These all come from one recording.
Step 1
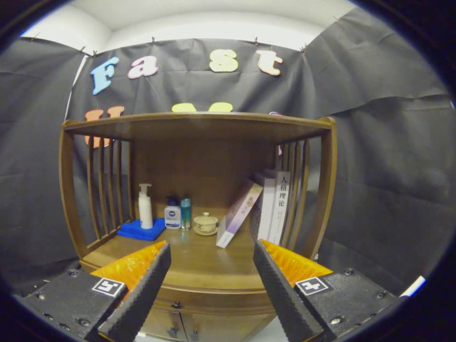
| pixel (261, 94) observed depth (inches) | 36.2 |
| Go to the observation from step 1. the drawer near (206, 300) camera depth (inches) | 10.7 |
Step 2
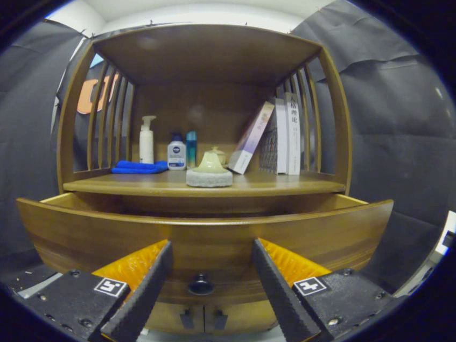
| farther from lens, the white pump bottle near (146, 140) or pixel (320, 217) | white pump bottle near (146, 140) |
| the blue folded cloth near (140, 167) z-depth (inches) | 16.9 |
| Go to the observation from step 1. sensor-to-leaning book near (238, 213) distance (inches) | 18.3 |
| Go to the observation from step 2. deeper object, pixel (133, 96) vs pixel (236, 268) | pixel (133, 96) |
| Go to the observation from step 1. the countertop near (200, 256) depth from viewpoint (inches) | 16.8 |
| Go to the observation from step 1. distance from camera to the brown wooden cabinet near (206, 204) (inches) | 24.4 |
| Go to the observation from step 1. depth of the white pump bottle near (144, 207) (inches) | 21.2 |
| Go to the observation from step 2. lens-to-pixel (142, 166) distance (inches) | 16.9 |
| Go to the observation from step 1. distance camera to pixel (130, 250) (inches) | 15.4 |
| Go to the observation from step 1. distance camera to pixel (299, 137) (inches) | 14.8 |
